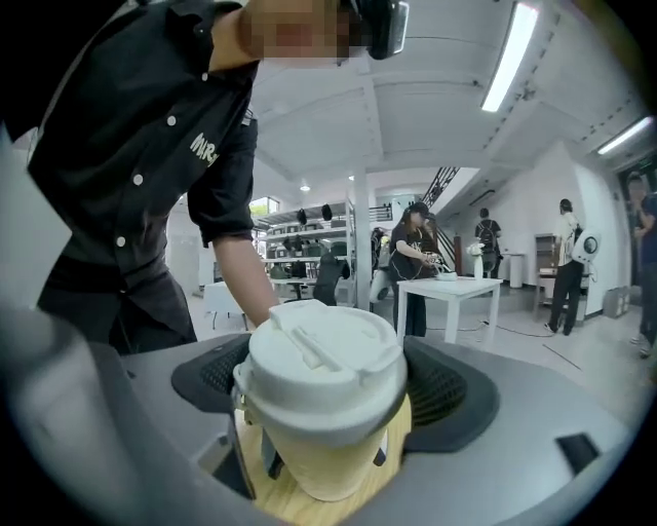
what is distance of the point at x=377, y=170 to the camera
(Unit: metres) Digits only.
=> 2.653
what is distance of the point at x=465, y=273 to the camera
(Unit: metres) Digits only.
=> 3.847
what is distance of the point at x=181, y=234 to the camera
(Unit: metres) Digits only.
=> 3.781
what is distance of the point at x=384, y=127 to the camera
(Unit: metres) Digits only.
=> 1.854
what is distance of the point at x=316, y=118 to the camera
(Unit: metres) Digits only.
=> 1.751
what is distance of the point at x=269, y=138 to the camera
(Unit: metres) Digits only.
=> 2.054
